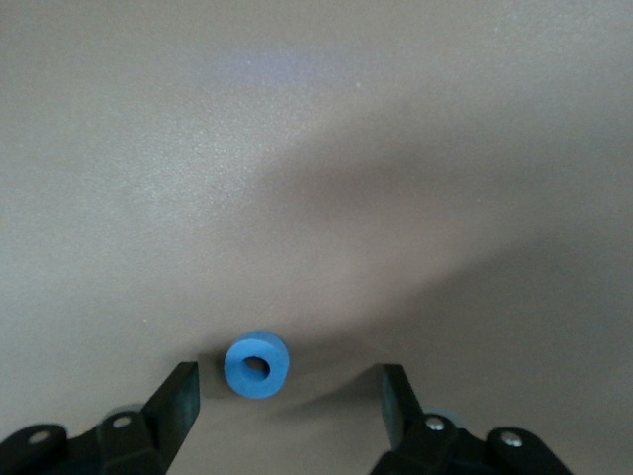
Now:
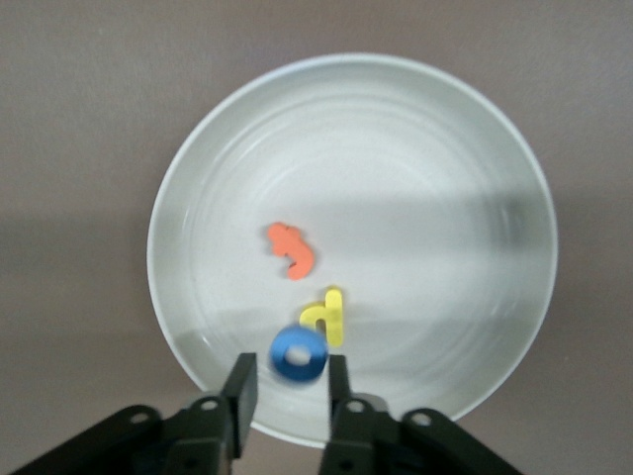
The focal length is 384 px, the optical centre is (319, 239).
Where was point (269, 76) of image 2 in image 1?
out of view
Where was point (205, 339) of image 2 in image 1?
out of view
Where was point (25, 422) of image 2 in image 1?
out of view
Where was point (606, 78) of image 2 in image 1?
out of view
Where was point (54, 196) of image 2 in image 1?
out of view
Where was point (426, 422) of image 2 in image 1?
on the gripper
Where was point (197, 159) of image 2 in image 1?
out of view
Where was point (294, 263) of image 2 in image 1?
out of view
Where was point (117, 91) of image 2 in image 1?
out of view
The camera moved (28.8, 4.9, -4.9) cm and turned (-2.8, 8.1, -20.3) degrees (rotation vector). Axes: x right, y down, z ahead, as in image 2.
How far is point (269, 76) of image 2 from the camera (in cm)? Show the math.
Match in image 1: out of view, so can't triangulate
Depth by eye ≈ 16.5 cm
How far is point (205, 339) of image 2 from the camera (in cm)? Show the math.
Match in image 1: out of view, so can't triangulate
Depth by eye ≈ 20.4 cm
